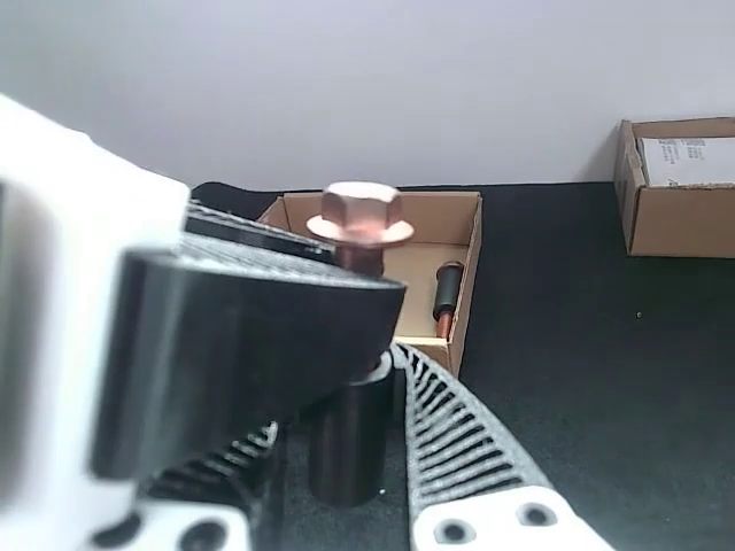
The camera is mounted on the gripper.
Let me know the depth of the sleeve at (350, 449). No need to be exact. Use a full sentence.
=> The camera is separated from the sleeve at (350, 449) by 119 mm.
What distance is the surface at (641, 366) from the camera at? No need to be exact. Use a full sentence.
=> The camera is separated from the surface at (641, 366) by 279 mm.
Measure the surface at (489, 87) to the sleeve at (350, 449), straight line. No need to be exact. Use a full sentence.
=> The distance from the surface at (489, 87) to the sleeve at (350, 449) is 374 mm.
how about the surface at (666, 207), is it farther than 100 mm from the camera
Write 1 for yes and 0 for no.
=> 1
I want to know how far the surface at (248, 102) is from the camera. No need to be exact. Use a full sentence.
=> From where the picture was taken, the surface at (248, 102) is about 479 mm away.
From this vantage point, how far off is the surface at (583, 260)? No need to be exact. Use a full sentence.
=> The range from the camera to the surface at (583, 260) is 363 mm.
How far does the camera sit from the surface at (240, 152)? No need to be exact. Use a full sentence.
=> In this image, the depth of the surface at (240, 152) is roughly 511 mm.
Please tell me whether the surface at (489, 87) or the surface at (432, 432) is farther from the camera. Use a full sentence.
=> Given the surface at (489, 87) and the surface at (432, 432), the farther one from the lens is the surface at (489, 87).
